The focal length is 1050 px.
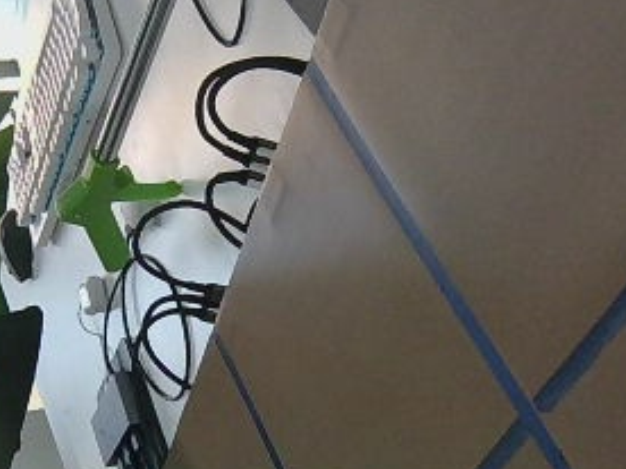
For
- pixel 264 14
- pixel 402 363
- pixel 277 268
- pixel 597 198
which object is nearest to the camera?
pixel 597 198

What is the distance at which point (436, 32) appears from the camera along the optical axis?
1.625 ft

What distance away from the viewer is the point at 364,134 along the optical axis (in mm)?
556

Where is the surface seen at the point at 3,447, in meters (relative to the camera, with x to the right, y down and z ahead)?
(-0.329, 0.225, 1.085)

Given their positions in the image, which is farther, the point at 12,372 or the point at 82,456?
the point at 82,456

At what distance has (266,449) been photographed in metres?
0.71

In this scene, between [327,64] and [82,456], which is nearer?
[327,64]

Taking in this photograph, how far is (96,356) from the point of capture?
4.153ft

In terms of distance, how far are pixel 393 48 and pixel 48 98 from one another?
0.74 meters

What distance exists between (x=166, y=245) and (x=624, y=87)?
0.66m

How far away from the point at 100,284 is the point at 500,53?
2.673 feet

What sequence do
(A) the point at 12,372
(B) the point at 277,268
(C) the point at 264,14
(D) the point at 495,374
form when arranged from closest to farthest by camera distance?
(D) the point at 495,374
(B) the point at 277,268
(C) the point at 264,14
(A) the point at 12,372

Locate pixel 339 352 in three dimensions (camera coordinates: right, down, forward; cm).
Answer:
(1.5, 6.8, 60.6)

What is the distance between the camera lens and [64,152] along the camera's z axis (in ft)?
3.90

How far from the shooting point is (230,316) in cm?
72.9

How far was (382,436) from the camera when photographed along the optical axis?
0.58 metres

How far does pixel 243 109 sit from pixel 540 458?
398mm

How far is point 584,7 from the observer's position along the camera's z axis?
41.6 cm

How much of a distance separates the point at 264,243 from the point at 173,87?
12.39 inches

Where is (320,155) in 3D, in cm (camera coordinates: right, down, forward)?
(0.4, -4.4, 59.7)

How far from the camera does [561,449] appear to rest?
0.45m

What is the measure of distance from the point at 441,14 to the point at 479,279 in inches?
4.70

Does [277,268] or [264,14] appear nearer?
[277,268]
